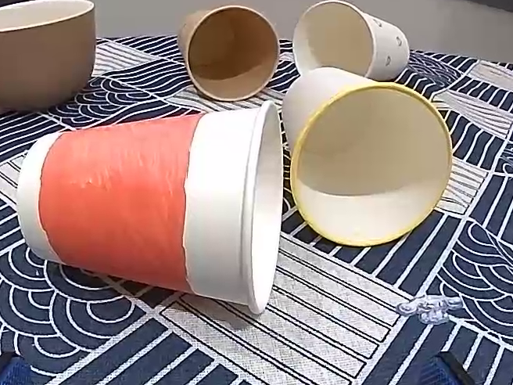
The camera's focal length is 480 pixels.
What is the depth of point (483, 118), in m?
0.364
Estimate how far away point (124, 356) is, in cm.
16.4
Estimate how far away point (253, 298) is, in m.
0.155
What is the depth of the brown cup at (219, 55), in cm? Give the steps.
True size ≈ 7.1 cm
Endpoints: (187, 66), (277, 37)
Apparent size = √((277 - 187)² + (66 - 37)²) = 95 px
Depth = focal length × true size / apparent size = 480 × 7.1 / 95 = 35.9 cm
